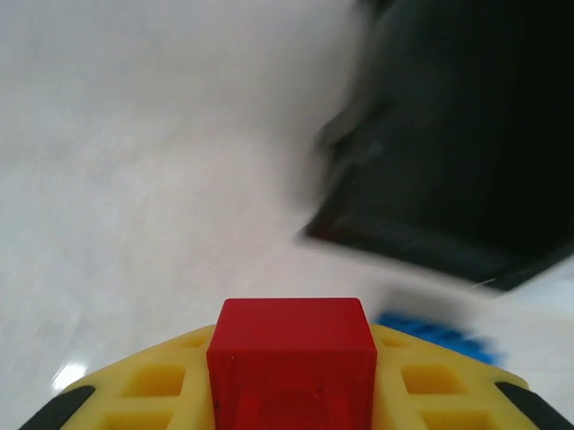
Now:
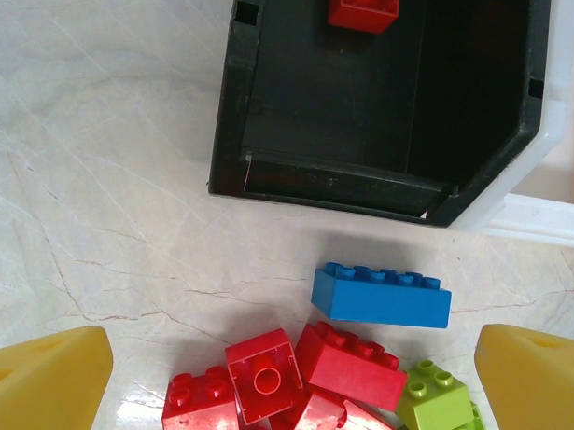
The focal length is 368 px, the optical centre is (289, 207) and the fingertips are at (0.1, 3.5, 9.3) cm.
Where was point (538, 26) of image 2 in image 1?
out of view
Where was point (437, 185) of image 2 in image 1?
[502, 262]
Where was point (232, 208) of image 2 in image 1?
[311, 255]
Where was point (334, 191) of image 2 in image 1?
[412, 251]
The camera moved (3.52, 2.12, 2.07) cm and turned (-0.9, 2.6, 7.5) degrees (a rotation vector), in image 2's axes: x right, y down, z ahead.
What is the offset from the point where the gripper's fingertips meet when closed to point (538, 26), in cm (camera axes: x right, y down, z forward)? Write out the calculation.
Same point in image 1: out of view, so can't triangulate
Depth by eye ≈ 14.1 cm
Right of the camera ≈ 9.7 cm
Down from the camera ≈ -7.0 cm
Offset = (right, down, depth) - fingertips = (9.7, -7.0, 14.1) - (0.1, 3.5, 9.3) = (9.6, -10.5, 4.8) cm
Between the fingers? no
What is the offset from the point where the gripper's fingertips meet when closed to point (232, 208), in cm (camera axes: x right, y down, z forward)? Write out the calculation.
Same point in image 1: (311, 255)
Lens distortion: small
With the camera's turn undone = (311, 255) rotated by (0.9, -2.6, -7.5) degrees = (300, 247)
Parallax in x = 300 - 232 = 68 px
Pixels from centre = 300 - 289 = 11 px
Depth = (focal length · move right - pixels from centre · move ahead) / parallax = (368 · 3.52 - 11 · 2.07) / 68 = (1295.36 - 22.77) / 68 = 1272.59 / 68 = 18.7 cm
Right of the camera = (x - centre x) · depth / focal length = (232 - 289) · 18.7 / 368 = -2.9 cm
Down from the camera = (y - centre y) · depth / focal length = (208 - 207) · 18.7 / 368 = 0.1 cm
Offset = (right, down, depth) - fingertips = (-2.9, 0.1, 18.7) - (0.1, 3.5, 9.3) = (-3.0, -3.4, 9.4) cm
Between the fingers? no
